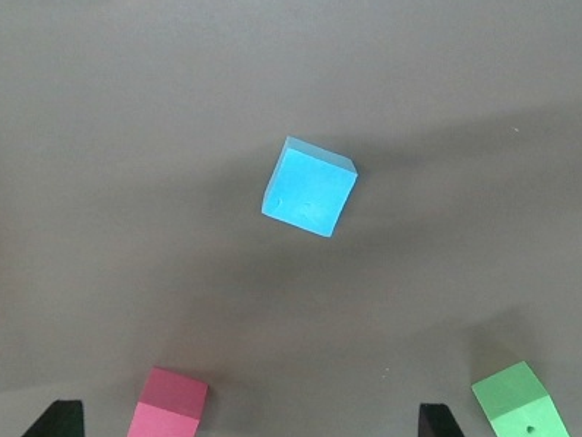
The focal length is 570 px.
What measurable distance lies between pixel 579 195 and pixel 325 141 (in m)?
0.243

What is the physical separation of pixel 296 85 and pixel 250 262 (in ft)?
0.561

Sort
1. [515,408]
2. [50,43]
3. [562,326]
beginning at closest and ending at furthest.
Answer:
1. [50,43]
2. [515,408]
3. [562,326]

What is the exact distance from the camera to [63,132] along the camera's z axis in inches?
19.80

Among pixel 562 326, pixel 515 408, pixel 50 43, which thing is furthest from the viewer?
pixel 562 326

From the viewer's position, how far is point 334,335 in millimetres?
567

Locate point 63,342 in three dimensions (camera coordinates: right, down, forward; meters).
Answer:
(-0.227, 0.124, 0.567)

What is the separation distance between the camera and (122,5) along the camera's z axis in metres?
0.471

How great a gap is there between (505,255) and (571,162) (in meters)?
0.104

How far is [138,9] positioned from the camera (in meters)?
0.473

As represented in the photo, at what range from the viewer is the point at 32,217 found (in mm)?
526

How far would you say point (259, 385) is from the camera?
1.913 feet

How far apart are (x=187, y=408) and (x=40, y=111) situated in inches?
11.95

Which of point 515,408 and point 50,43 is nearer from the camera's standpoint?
point 50,43

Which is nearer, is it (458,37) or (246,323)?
(458,37)

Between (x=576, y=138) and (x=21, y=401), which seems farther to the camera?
(x=21, y=401)

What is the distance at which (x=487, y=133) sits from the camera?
0.507m

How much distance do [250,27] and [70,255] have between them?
27.1 cm

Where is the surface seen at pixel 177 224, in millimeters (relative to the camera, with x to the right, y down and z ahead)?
(-106, 5, 530)

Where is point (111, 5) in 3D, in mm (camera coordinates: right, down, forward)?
(-151, -180, 471)

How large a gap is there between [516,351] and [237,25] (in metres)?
0.416

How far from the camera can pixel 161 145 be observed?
19.98 inches

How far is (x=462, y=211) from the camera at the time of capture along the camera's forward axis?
1.735 ft
